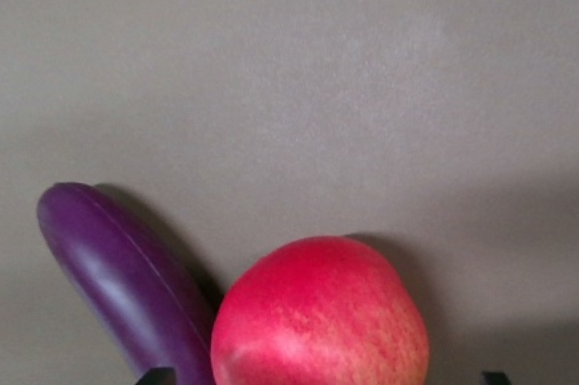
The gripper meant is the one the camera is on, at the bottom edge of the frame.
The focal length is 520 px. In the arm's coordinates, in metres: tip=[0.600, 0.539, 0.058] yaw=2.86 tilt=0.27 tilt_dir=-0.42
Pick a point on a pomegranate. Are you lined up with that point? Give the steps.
Pomegranate: pixel (319, 336)
Going straight down, the gripper lands at: (332, 382)
Error right in the picture ≈ -0.001 m
Error up in the picture ≈ 0.017 m
Picture right, in the arm's axes = (cos(yaw), sin(yaw)) = (cos(2.86), sin(2.86)) = (-0.961, 0.278)
Picture up, in the arm's axes = (-sin(yaw), cos(yaw)) = (-0.278, -0.961)
Move = error right × picture right + error up × picture up = -0.001 × (-0.961, 0.278) + 0.017 × (-0.278, -0.961) = (-0.004, -0.017) m
Target = tip + move = (0.600, 0.539) + (-0.004, -0.017) = (0.596, 0.522) m
Distance to move = √((-0.004)² + (-0.017)²) = 0.017 m
Lined up (within 0.02 m)? 0.017 < 0.02, so yes
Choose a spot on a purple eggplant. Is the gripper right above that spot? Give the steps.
Purple eggplant: pixel (140, 290)
Going straight down, the gripper lands at: (332, 382)
Error right in the picture ≈ -0.092 m
Error up in the picture ≈ 0.018 m
Picture right, in the arm's axes = (cos(yaw), sin(yaw)) = (cos(2.86), sin(2.86)) = (-0.961, 0.278)
Picture up, in the arm's axes = (-sin(yaw), cos(yaw)) = (-0.278, -0.961)
Move = error right × picture right + error up × picture up = -0.092 × (-0.961, 0.278) + 0.018 × (-0.278, -0.961) = (0.083, -0.043) m
Target = tip + move = (0.600, 0.539) + (0.083, -0.043) = (0.683, 0.496) m
Distance to move = √(0.083² + (-0.043)²) = 0.093 m
Lined up (within 0.02 m)? 0.093 ≥ 0.02, so no
